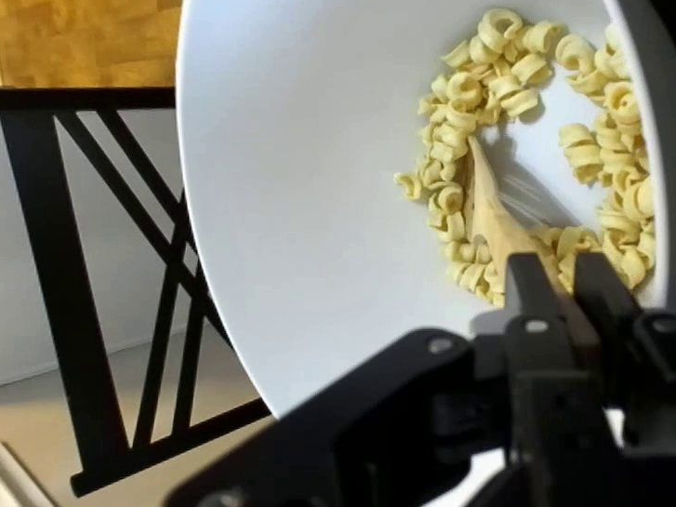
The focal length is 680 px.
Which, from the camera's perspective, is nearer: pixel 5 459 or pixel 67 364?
pixel 67 364

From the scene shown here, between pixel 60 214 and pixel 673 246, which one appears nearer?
pixel 673 246

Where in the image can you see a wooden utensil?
[497, 216]

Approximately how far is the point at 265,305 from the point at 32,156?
0.568m

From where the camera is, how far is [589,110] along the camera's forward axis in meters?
0.350

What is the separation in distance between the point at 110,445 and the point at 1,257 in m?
1.209

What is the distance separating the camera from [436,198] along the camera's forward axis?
0.425 m

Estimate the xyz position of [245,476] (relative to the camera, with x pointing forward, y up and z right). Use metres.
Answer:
(0.093, -0.029, -0.012)

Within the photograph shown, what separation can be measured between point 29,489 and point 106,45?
2.078 metres

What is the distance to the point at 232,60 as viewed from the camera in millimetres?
376

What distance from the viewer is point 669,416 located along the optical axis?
10.2 cm

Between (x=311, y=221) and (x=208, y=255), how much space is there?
0.206 ft

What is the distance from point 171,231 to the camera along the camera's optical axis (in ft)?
3.124

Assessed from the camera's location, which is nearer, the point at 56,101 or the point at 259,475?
the point at 259,475

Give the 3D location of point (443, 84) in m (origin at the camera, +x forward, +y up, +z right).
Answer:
(0.407, 0.103, 0.064)

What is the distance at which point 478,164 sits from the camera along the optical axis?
397 millimetres

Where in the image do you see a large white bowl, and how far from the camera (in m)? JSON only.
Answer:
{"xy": [289, 118], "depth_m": 0.401}

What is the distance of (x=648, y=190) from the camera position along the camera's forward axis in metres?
0.303

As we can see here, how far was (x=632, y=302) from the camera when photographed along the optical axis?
133mm
